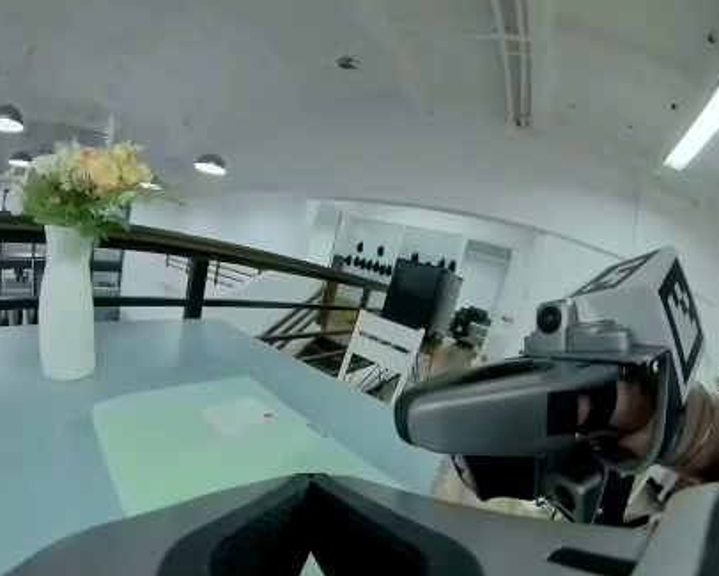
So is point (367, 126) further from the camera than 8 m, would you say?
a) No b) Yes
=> a
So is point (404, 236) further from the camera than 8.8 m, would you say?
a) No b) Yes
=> a
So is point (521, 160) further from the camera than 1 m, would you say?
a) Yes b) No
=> a
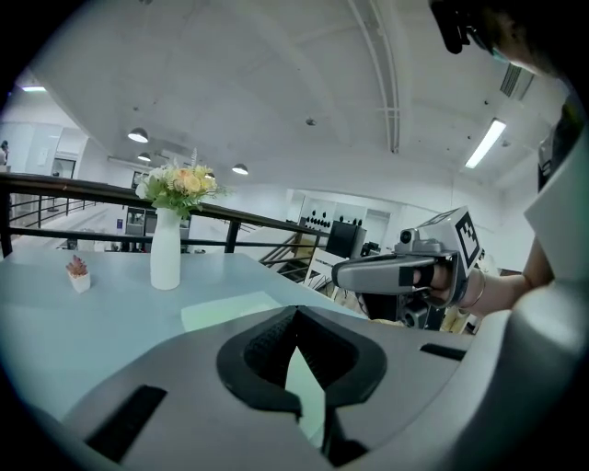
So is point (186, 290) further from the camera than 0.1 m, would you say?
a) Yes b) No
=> a
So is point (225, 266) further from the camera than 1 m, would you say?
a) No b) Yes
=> a
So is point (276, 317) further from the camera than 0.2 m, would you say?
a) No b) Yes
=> a
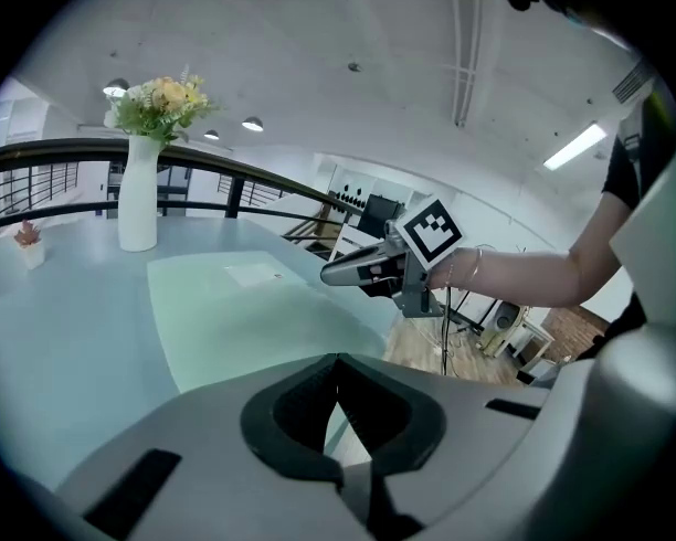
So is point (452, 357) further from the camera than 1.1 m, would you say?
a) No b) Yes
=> b
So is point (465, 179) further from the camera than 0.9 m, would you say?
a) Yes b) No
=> a
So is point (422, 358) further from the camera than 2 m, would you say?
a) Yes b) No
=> b
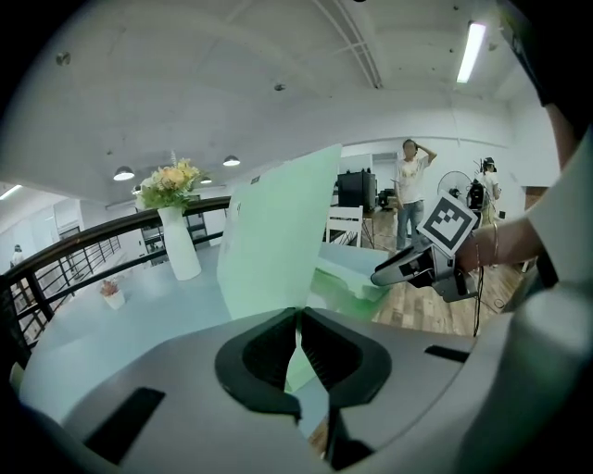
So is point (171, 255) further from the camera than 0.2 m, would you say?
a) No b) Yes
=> b
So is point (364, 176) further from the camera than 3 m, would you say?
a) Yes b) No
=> b
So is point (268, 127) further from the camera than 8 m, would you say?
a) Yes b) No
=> b
